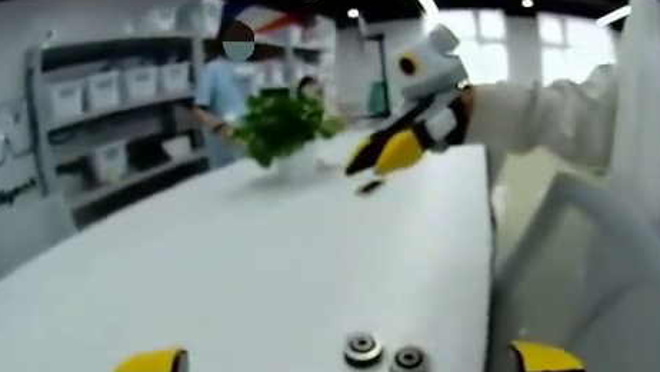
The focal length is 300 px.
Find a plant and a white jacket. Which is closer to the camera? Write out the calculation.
Plant: at (280, 123), depth ≈ 88.8 cm
White jacket: at (566, 115), depth ≈ 30.4 cm
Depths: 30.4 < 88.8
Answer: white jacket
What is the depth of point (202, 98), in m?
1.580
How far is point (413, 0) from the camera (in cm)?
425.7
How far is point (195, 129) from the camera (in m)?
2.778
